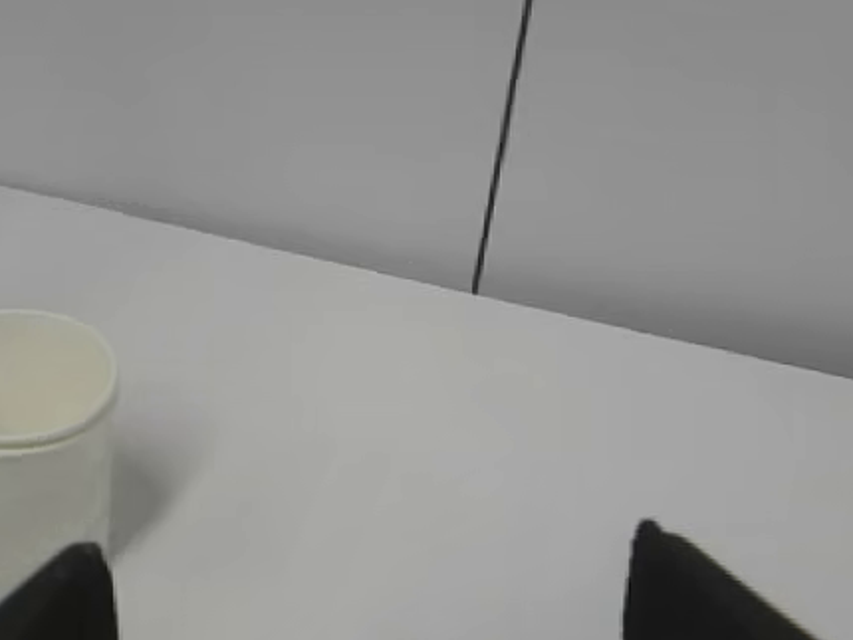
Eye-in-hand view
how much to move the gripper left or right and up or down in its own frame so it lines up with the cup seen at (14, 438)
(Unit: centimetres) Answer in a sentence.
The sideways and vertical offset from the gripper's axis to the cup seen at (14, 438) is 10.5 centimetres left and 6.2 centimetres down.

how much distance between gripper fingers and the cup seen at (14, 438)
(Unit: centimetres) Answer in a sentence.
The gap between the jaw tips and the cup seen at (14, 438) is about 20.6 centimetres.

